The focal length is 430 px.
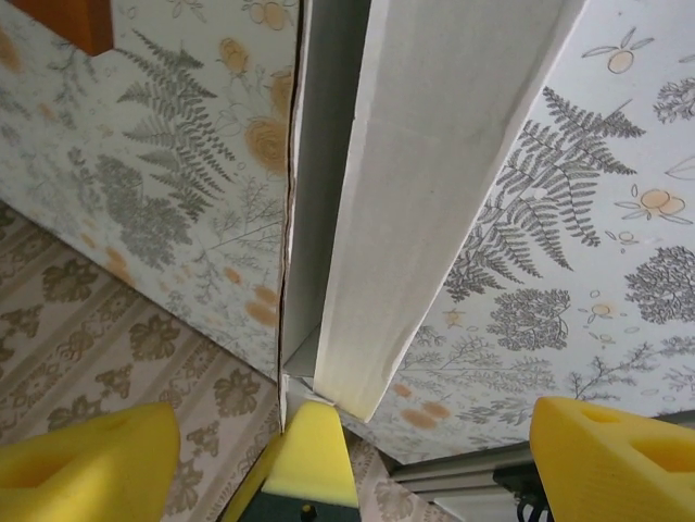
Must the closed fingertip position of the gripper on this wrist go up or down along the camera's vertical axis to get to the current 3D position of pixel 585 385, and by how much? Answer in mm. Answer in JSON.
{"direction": "down", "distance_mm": 54}

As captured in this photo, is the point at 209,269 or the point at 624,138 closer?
the point at 624,138

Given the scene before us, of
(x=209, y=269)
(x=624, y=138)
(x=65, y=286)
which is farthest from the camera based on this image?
(x=65, y=286)

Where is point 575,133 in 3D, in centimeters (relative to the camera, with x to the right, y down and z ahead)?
(10.0, -5.7, 18.8)

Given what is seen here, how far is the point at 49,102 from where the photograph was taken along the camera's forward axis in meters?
0.339

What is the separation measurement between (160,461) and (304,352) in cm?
8.8

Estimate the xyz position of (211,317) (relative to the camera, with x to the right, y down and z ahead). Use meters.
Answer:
(-0.165, 0.067, 0.502)

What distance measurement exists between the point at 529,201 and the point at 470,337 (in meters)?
0.133

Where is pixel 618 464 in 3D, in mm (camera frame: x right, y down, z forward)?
(42, 32, 65)

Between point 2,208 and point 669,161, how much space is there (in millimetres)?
756

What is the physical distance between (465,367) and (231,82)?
0.896 ft

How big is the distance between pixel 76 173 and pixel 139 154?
0.112 meters

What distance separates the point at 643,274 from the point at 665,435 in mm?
183

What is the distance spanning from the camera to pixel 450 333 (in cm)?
32.8

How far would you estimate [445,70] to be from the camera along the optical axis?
0.238 ft

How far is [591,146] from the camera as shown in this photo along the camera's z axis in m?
0.188

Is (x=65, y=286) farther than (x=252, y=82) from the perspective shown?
Yes

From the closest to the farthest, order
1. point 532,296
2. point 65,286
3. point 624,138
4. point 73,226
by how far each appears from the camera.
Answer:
point 624,138, point 532,296, point 73,226, point 65,286

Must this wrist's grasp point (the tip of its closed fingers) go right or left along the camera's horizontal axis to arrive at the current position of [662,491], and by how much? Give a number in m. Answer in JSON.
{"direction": "right", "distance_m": 0.041}

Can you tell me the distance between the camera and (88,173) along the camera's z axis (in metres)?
0.392

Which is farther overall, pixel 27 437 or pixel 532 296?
pixel 27 437

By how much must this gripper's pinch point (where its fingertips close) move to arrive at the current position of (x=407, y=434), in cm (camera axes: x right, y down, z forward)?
(6.6, 16.8, 40.3)

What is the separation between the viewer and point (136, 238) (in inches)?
17.43

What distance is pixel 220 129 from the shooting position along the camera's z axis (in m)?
0.279

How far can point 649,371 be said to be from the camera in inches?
10.52

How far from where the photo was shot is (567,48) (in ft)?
0.546

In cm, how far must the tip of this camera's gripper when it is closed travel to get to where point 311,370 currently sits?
7.7
